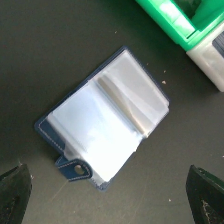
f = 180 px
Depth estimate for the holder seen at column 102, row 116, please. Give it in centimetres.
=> Around 20.7 cm.
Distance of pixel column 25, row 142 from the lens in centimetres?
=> Its depth is about 17.6 cm.
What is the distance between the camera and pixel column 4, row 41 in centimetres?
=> Approximately 18.6 cm.
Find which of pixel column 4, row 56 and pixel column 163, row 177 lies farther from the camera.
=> Pixel column 163, row 177 lies farther out.
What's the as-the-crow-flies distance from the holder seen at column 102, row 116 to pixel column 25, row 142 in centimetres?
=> Somewhere around 8.5 cm.
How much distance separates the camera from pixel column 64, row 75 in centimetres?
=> The depth is 20.7 cm.
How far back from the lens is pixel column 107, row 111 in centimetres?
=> Somewhere near 21.2 cm.
